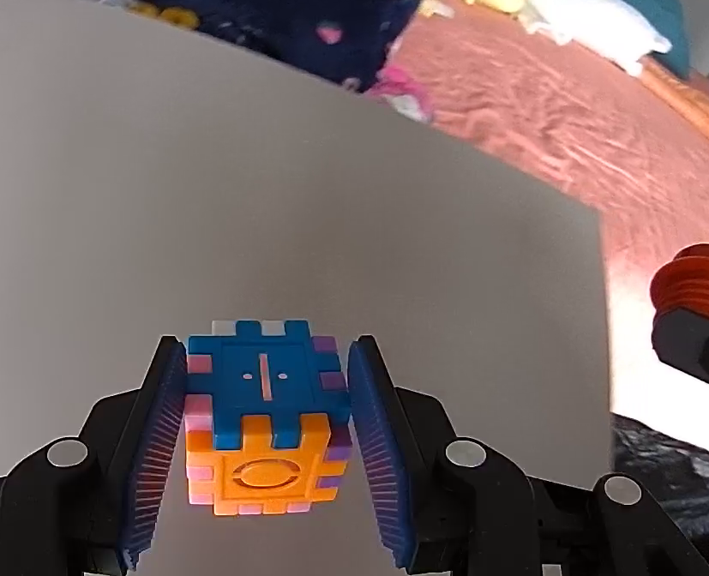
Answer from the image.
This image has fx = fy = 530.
Depth check: which is nearer the camera, the puzzle cube at pixel [265, 429] or the spot at pixel [87, 243]?
A: the spot at pixel [87, 243] B: the puzzle cube at pixel [265, 429]
B

is the spot at pixel [110, 342] more distant from the lens than the spot at pixel [105, 468]
A: Yes B: No
A

Depth order question: does the spot at pixel [339, 396] come after the spot at pixel [601, 294] going away from the camera?
A: No B: Yes
A

Tell me which of the spot at pixel [537, 52] and the spot at pixel [503, 473] sits nearer to the lens.
A: the spot at pixel [537, 52] B: the spot at pixel [503, 473]
B

Not the pixel distance, the real one: how far is the spot at pixel [105, 468] from the puzzle cube at pixel [265, 429]?
A: 2.1 cm B: 4.2 cm
B

how far between the spot at pixel [87, 243] and the spot at pixel [503, 473]
A: 7.7 cm B: 34.1 cm C: 12.7 cm D: 20.8 cm
D

